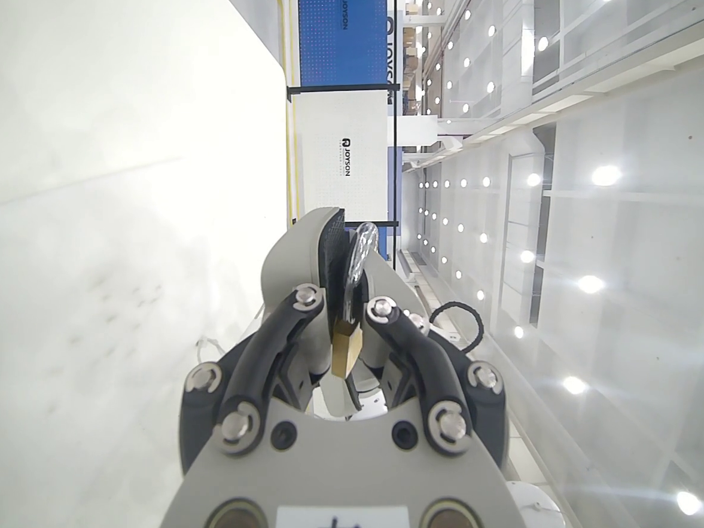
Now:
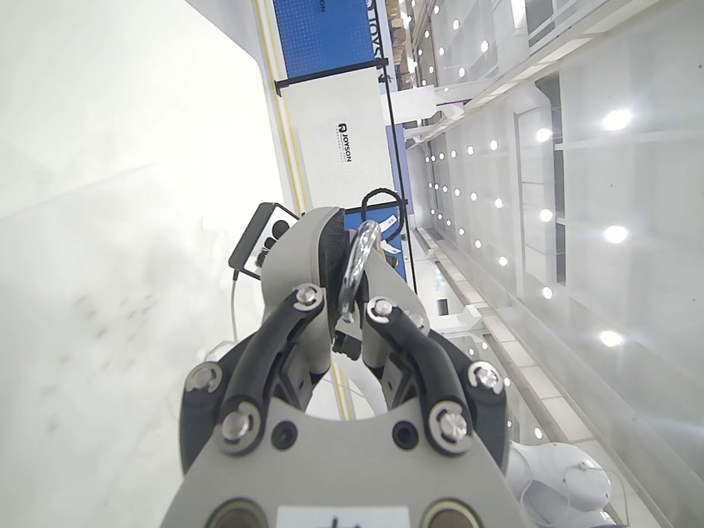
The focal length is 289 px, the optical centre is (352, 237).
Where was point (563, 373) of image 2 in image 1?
[525, 413]
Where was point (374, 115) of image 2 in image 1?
[377, 135]
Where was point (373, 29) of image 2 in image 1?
[389, 53]
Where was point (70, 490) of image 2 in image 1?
[56, 478]
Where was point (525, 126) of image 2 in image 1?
[518, 168]
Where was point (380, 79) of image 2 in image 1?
[388, 101]
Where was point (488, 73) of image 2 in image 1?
[490, 113]
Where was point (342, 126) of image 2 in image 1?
[346, 141]
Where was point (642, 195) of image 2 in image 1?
[620, 251]
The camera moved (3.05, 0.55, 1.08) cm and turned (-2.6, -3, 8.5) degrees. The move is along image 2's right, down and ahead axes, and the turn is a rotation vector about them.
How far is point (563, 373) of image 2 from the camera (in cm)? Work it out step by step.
Match in image 1: (525, 413)
Lens distortion: too large to triangulate
Depth by eye ≈ 475.9 cm
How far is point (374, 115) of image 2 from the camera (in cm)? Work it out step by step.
Match in image 1: (377, 135)
Lens distortion: small
Corrected for the turn = (377, 135) rotated by (2.6, 3, -8.5) degrees = (376, 116)
Parallax in x = 376 - 374 = 2 px, too small to triangulate
Depth by eye ≈ 252.7 cm
